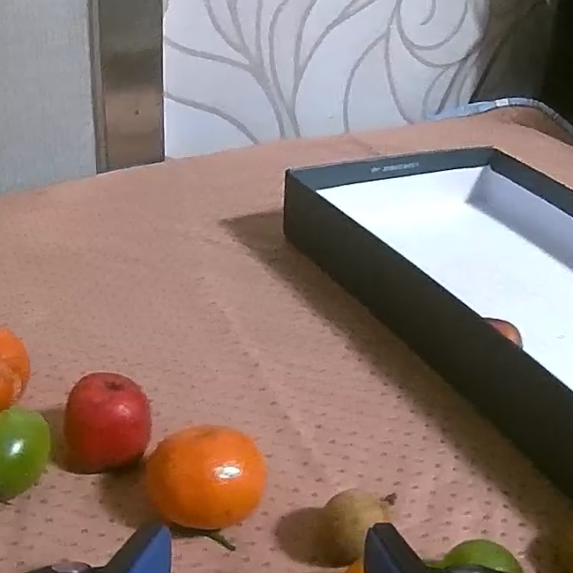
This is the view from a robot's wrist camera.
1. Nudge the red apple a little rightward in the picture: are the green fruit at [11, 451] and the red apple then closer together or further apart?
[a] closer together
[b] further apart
[b]
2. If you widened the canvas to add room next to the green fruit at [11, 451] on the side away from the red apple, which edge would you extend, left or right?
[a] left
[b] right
[a]
